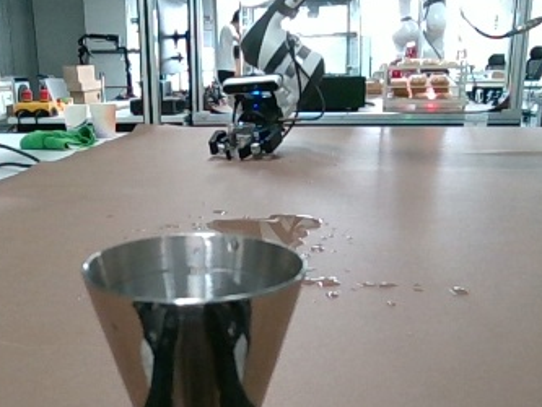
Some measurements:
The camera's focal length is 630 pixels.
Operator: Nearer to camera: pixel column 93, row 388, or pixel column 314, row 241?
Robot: pixel column 93, row 388
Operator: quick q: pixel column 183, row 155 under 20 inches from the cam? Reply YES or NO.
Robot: NO.
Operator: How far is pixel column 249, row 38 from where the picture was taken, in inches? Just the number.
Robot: 50.7
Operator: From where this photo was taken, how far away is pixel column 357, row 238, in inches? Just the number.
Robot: 23.8
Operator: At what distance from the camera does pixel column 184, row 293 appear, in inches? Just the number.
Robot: 5.5
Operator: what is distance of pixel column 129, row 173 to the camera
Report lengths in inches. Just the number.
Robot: 39.6
